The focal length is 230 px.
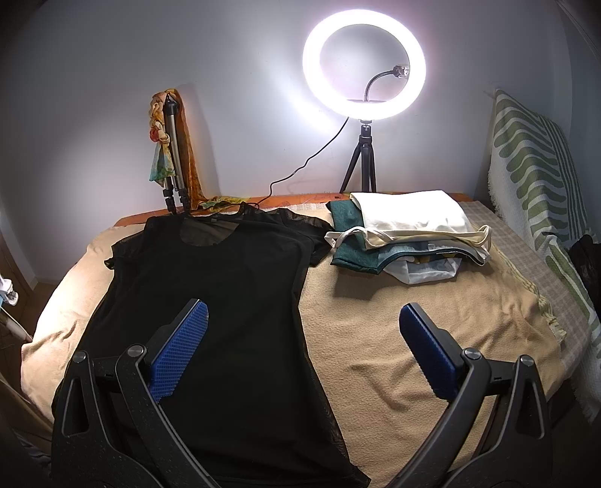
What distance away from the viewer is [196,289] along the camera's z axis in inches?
12.52

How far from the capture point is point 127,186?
1.786 ft

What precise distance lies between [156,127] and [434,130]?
718mm

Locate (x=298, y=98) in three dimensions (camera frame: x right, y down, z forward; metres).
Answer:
(-0.007, -0.325, 0.474)

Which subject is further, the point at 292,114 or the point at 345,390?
the point at 292,114

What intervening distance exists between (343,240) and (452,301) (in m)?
0.196

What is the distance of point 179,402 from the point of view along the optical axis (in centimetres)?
17.5

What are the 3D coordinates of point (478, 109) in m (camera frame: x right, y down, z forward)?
(0.546, -0.396, 0.475)

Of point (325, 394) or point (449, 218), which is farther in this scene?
point (449, 218)

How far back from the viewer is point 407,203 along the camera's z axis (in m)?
0.406

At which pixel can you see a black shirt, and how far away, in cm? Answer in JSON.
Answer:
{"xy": [225, 300], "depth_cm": 29.9}

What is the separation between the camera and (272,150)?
0.545m

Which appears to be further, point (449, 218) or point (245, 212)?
point (245, 212)

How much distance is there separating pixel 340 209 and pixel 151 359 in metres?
0.395

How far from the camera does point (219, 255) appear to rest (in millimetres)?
384

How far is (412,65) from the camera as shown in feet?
1.070

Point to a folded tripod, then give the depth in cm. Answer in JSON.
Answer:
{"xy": [174, 134], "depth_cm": 44.7}

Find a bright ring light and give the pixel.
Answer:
(364,64)

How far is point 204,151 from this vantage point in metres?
0.526

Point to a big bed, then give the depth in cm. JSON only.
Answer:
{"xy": [375, 338], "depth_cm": 25.2}

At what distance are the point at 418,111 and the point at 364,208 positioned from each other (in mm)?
376
